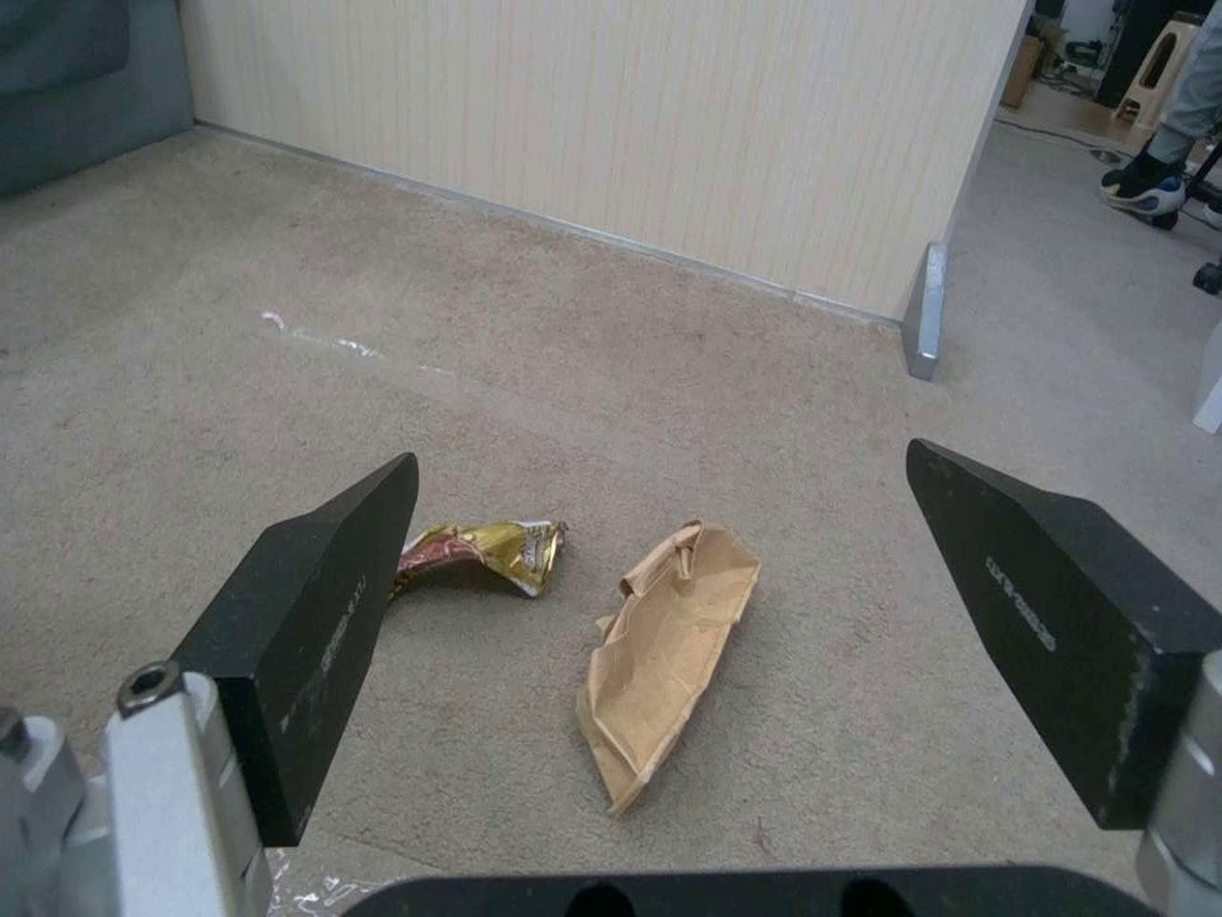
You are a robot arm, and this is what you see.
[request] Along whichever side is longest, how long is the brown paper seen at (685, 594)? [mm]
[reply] 183 mm
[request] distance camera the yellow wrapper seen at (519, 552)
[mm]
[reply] 495 mm
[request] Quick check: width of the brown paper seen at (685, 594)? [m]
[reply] 0.082 m
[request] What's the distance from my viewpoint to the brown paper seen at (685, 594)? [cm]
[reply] 50.3 cm
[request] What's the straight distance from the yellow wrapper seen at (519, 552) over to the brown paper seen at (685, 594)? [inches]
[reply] 5.4 in
